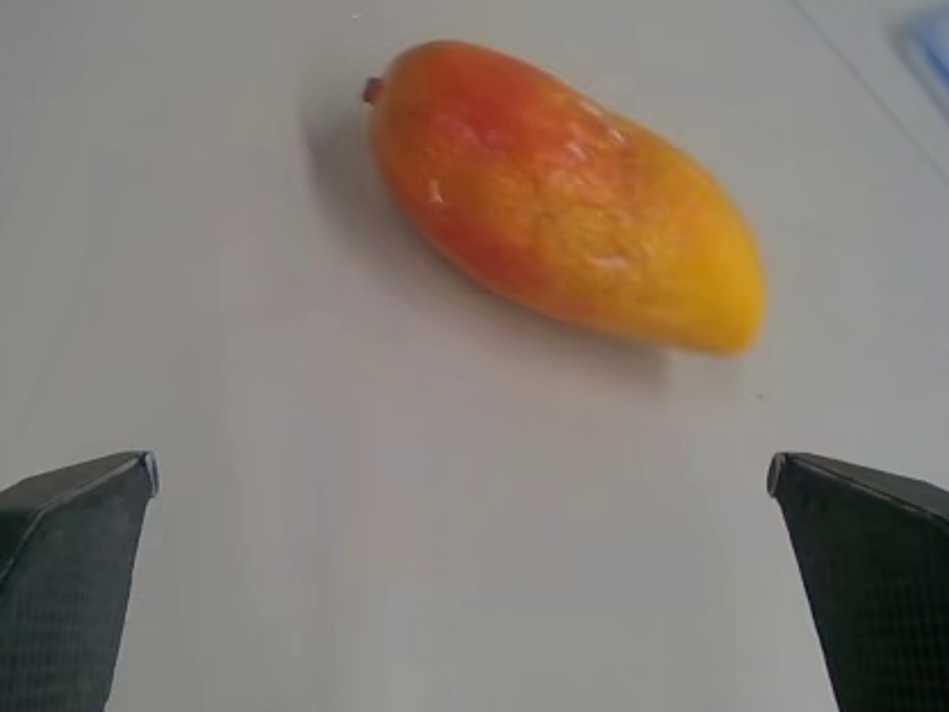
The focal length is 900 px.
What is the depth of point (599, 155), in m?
0.226
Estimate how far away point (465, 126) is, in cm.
22.1
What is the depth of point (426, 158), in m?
0.223
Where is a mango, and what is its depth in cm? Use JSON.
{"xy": [565, 201], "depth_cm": 22.0}
